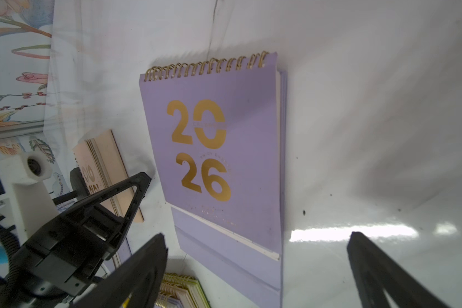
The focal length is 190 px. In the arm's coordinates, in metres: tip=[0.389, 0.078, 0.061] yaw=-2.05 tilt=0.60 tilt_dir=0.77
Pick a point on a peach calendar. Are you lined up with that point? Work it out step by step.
Peach calendar: pixel (109, 170)
Where the gripper would land, going straight down: (295, 199)
Error right in the picture: about -0.340 m
Error up in the picture: about -0.062 m, ignoring height (the point only appears above the landing spot because of the viewpoint)
Picture right, in the arm's axes = (cos(yaw), sin(yaw)) = (cos(-2.05), sin(-2.05)) = (-0.461, -0.887)
Picture up, in the arm's axes = (-sin(yaw), cos(yaw)) = (0.887, -0.461)
Move = error right * picture right + error up * picture up = -0.340 * (-0.461, -0.887) + (-0.062) * (0.887, -0.461) = (0.102, 0.330) m
Goal = tip + move = (0.389, 0.078) + (0.102, 0.330) = (0.491, 0.408) m
Distance to move = sqrt(0.102^2 + 0.330^2) = 0.345 m
Lined up (within 0.02 m)? 0.345 >= 0.02, so no
